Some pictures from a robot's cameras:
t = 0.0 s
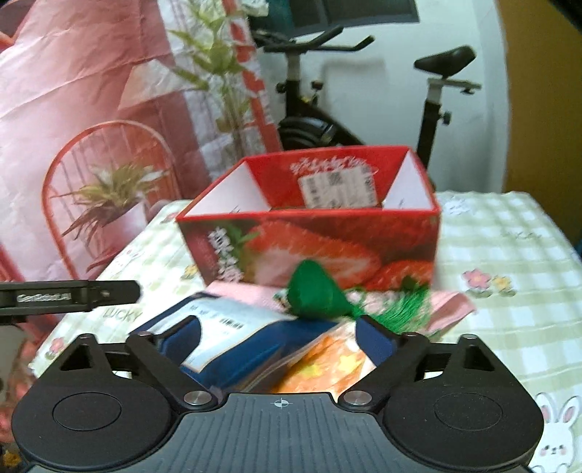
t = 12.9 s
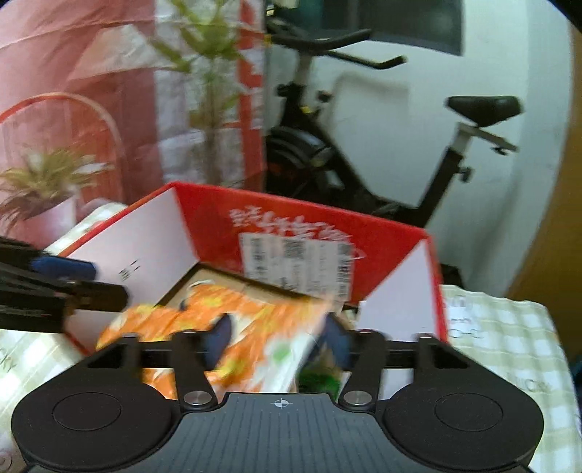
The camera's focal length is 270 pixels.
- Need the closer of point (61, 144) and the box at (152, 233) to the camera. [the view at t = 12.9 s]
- The box at (152, 233).
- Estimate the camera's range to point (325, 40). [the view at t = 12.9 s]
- 51.3cm.
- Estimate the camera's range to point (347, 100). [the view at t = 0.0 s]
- 115.9cm.
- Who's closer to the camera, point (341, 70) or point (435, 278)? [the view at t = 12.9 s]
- Point (435, 278).
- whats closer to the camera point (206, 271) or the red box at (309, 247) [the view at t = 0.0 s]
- The red box at (309, 247).
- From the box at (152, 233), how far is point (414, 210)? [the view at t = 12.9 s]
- 77.4cm.
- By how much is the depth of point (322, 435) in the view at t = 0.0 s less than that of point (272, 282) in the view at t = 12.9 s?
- 28.6cm.
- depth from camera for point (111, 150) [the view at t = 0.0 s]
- 56.6cm.
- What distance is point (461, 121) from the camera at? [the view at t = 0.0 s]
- 90.5cm.
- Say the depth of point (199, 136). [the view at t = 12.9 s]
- 70.5cm.
